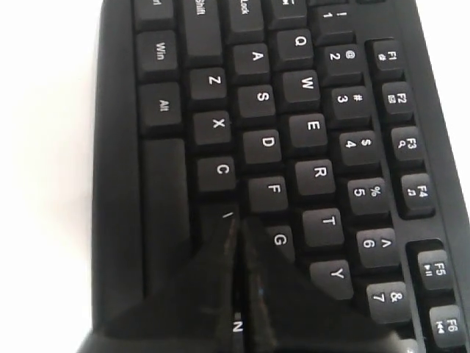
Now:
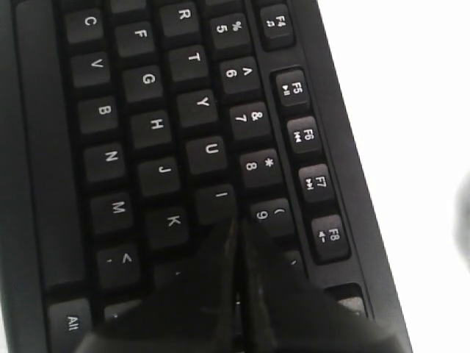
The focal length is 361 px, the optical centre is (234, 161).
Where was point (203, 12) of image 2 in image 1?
[339, 171]
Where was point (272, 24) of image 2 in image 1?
[413, 193]
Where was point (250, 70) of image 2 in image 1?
[388, 243]
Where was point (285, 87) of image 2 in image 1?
[426, 266]
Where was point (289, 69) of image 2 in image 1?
[428, 243]
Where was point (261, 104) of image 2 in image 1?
[400, 283]
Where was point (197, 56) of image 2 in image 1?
[332, 220]
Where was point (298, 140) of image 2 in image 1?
[440, 331]
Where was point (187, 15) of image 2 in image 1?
[323, 172]
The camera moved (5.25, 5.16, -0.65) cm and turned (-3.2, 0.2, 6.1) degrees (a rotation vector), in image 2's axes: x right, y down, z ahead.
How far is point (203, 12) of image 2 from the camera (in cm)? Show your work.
Same point in image 1: (339, 171)
Lens distortion: small
Without the rotation = (339, 171) rotated by (3.2, -0.2, -6.1) degrees = (337, 140)
Disparity in x = 337 - 203 = 134 px
Pixels from centre = 337 - 234 = 103 px
Depth = (focal length * move right - pixels from centre * move ahead) / disparity = (361 * 5.25 - 103 * (-0.65)) / 134 = (1895.25 - (-66.95)) / 134 = 1962.2 / 134 = 14.6 cm
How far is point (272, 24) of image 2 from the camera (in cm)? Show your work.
Same point in image 1: (413, 193)
Lens distortion: small
Without the rotation = (413, 193) rotated by (3.2, -0.2, -6.1) degrees = (412, 154)
Disparity in x = 412 - 272 = 140 px
Pixels from centre = 412 - 234 = 178 px
Depth = (focal length * move right - pixels from centre * move ahead) / disparity = (361 * 5.25 - 178 * (-0.65)) / 140 = (1895.25 - (-115.7)) / 140 = 2010.95 / 140 = 14.4 cm
